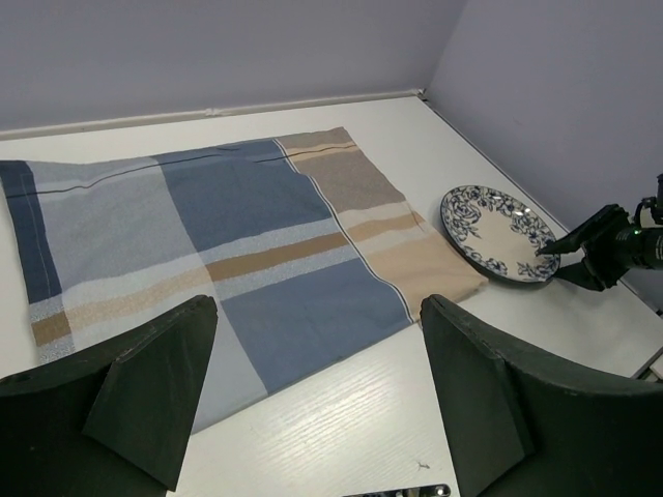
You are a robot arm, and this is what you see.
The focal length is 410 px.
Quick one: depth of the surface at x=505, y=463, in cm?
7.7 centimetres.
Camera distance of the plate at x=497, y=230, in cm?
69.6 centimetres.
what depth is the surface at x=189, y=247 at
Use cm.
50.7 centimetres.
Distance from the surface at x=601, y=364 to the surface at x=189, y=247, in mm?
581 millimetres.
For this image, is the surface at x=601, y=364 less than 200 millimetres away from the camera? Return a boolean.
False
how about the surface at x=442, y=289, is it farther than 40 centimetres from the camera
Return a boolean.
True
